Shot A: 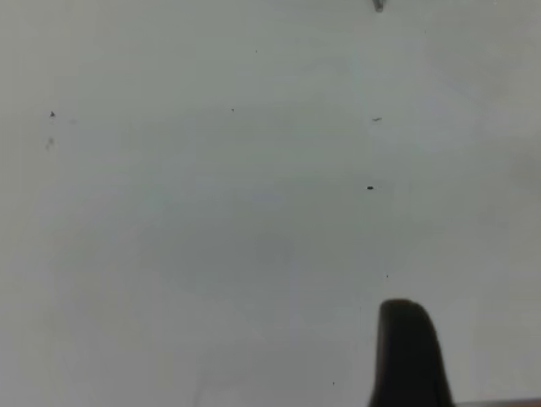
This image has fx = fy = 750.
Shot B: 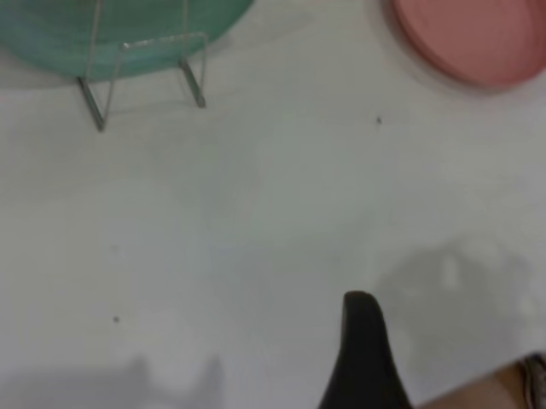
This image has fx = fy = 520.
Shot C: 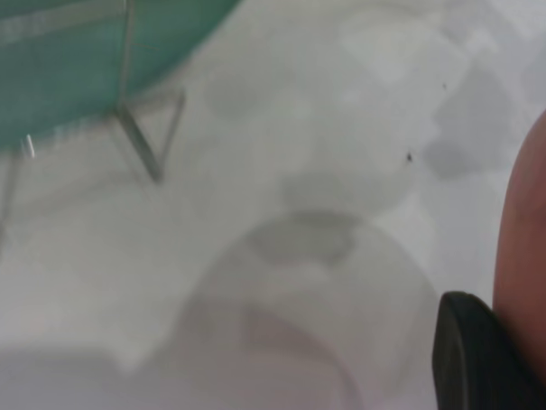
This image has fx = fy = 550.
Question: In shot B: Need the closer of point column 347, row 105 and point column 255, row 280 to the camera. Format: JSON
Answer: {"value": "point column 255, row 280"}

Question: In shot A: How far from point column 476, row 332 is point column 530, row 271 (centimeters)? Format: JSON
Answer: {"value_cm": 5.2}

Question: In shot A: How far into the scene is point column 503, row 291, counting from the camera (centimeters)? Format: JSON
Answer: {"value_cm": 44.2}

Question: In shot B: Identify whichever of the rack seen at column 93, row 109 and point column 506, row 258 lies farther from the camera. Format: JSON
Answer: {"value": "point column 506, row 258"}

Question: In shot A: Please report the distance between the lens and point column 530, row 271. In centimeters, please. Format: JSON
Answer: {"value_cm": 44.7}

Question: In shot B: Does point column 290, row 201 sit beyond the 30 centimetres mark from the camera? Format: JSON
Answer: {"value": true}

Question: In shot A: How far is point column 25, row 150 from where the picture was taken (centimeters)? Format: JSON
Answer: {"value_cm": 49.3}

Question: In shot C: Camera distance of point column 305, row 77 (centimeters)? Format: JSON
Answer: {"value_cm": 35.1}

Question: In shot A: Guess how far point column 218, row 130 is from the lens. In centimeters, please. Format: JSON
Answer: {"value_cm": 49.7}

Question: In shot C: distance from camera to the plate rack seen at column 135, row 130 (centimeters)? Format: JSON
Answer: {"value_cm": 29.8}

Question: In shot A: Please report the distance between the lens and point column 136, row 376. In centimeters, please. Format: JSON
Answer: {"value_cm": 42.6}

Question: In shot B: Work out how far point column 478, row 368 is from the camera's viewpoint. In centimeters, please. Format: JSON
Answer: {"value_cm": 44.6}

